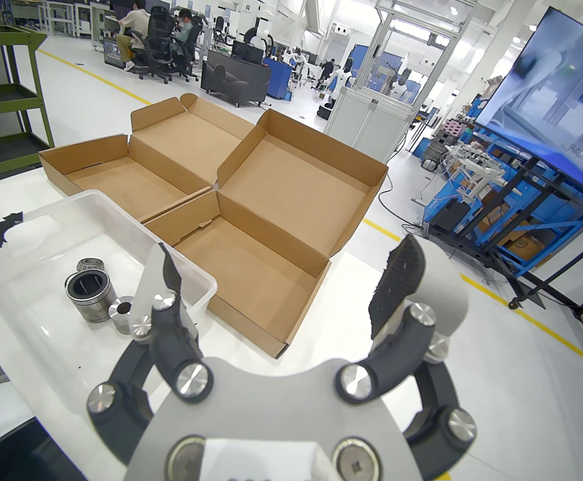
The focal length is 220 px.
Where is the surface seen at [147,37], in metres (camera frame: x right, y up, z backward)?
(-1.869, 2.662, -2.788)

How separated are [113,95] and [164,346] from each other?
321.2 centimetres

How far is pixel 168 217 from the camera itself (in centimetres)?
42.0

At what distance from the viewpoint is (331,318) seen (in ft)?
1.400

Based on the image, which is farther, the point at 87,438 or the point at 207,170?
the point at 207,170

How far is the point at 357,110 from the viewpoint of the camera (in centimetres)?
252.4

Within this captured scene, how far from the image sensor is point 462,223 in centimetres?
197.9

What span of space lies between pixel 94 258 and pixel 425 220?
8.488 ft

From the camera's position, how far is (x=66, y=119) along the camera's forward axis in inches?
65.38

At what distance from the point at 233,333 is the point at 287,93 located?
5330 millimetres

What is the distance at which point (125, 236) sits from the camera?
39.0 cm

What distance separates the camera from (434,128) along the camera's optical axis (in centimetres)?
426.4

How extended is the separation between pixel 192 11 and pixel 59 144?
10.977 ft

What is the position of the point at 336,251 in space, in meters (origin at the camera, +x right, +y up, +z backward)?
(0.105, -0.042, -0.438)

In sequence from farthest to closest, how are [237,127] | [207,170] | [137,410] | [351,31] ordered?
[351,31] → [237,127] → [207,170] → [137,410]

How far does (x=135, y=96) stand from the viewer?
2410mm

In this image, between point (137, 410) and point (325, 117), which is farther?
point (325, 117)

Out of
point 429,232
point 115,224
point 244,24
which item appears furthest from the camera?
point 244,24

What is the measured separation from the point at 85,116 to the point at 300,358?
2560 millimetres

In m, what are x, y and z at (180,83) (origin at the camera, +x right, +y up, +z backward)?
(-1.643, 2.331, -3.338)

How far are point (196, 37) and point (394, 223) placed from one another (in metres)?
3.963

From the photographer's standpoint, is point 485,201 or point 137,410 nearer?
point 137,410

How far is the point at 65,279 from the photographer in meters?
0.340
